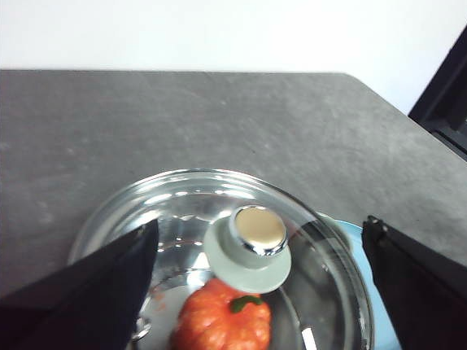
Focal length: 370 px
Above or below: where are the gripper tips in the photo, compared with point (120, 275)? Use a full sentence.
In the photo, the gripper tips are above point (120, 275).
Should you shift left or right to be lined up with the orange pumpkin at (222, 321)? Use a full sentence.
The orange pumpkin at (222, 321) is positioned to the gripper's left.
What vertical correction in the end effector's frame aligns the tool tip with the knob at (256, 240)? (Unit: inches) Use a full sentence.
The gripper's vertical error to the knob at (256, 240), expressed in its own frame, is 3.0 in down.
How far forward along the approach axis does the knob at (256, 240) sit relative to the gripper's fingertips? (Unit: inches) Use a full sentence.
The knob at (256, 240) lies ahead of the gripper tips, along the gripper axis, by 4.3 in.
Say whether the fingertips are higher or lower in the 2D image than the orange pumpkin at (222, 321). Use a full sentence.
The fingertips are higher in the 2D image.
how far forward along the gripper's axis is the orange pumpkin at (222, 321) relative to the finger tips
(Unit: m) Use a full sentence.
To be level with the orange pumpkin at (222, 321), the gripper must still advance 0.119 m.
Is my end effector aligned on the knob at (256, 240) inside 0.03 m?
Nope
